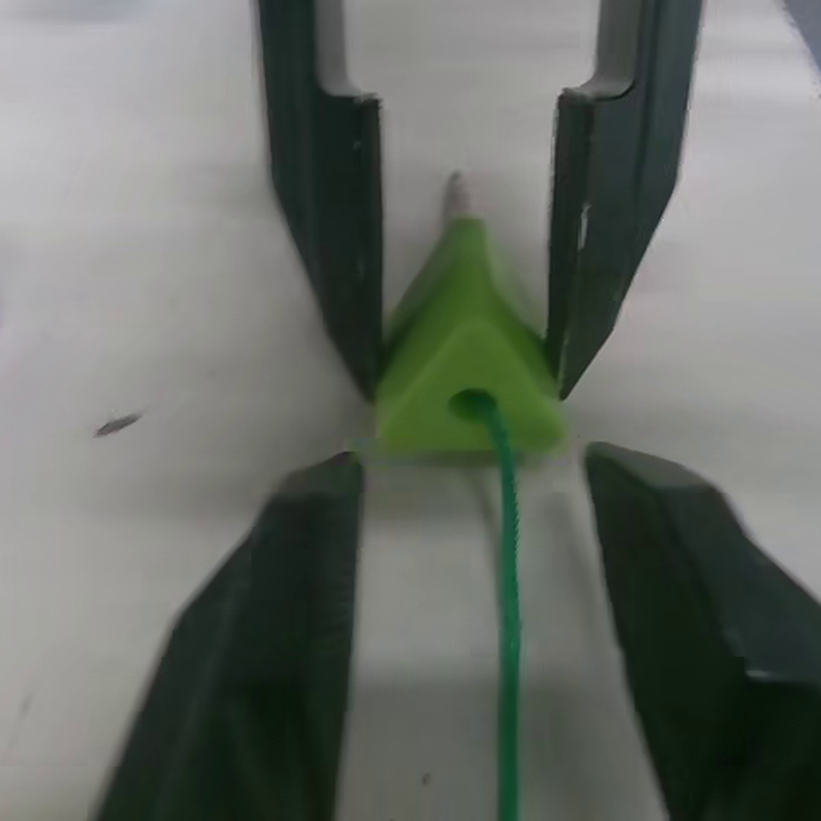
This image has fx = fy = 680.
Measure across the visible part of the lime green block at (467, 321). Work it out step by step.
Physical size ≈ 4.0 cm
Endpoints: (466, 218), (470, 450)
Size in the image = √((470 - 466)² + (450 - 218)²) = 232 px
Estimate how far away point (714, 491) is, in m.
0.073
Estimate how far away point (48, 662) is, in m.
0.100
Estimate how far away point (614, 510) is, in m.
0.083
